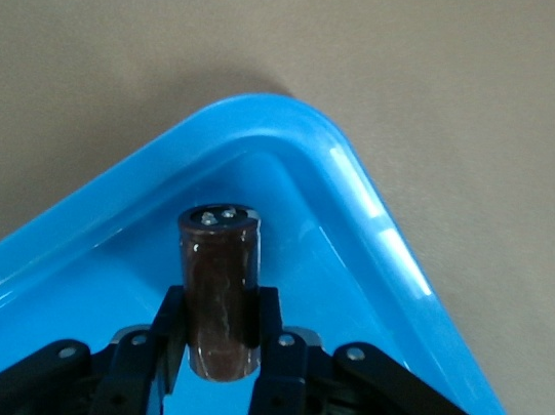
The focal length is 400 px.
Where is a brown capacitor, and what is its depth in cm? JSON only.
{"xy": [220, 235], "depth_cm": 13.1}
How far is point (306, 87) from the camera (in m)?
0.16
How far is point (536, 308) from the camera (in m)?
0.18
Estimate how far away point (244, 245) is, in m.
0.14
